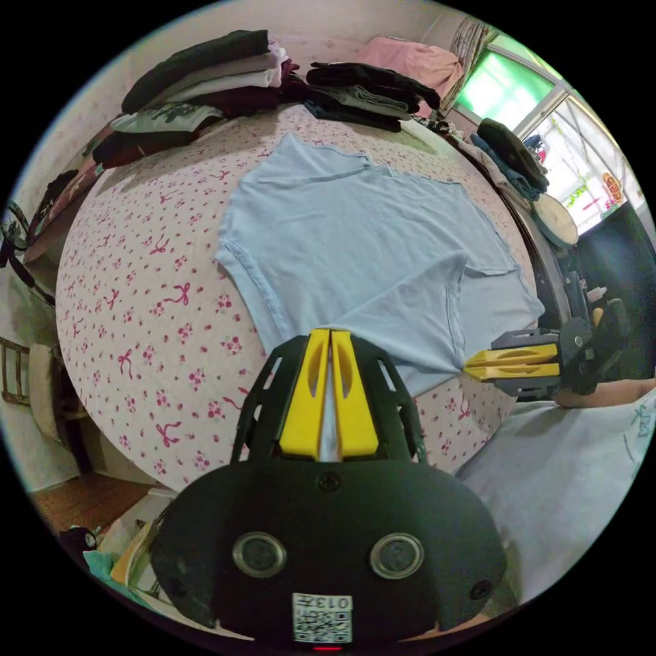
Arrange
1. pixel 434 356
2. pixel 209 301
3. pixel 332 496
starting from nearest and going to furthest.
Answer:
pixel 332 496 < pixel 209 301 < pixel 434 356

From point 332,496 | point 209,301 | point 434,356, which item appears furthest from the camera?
point 434,356

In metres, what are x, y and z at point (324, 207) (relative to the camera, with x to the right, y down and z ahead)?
(-0.007, -0.156, 0.209)

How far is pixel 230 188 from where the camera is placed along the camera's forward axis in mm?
192

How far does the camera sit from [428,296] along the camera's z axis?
7.74 inches

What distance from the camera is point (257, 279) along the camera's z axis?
0.17 m

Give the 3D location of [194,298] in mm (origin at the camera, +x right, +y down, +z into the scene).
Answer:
(-130, -33, 156)

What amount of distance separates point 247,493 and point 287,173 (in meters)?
0.33

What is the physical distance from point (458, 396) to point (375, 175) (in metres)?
0.35

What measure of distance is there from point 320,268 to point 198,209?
0.18 meters

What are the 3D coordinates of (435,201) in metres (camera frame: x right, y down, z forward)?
(0.194, -0.242, 0.271)

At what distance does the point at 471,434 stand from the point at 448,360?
0.372 feet

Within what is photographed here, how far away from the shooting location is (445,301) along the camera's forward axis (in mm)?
204

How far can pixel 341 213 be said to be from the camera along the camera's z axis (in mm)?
211

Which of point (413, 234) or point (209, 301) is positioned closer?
point (209, 301)

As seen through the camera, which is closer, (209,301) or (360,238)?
(209,301)

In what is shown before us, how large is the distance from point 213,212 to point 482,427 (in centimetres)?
44.3

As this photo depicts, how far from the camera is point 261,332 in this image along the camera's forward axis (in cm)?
16.2

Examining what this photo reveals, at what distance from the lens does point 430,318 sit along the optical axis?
0.633ft

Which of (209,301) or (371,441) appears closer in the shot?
(371,441)

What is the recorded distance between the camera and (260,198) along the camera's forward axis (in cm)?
19.4

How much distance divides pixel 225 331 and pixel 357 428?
0.467 ft

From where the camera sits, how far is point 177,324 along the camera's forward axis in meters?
0.15
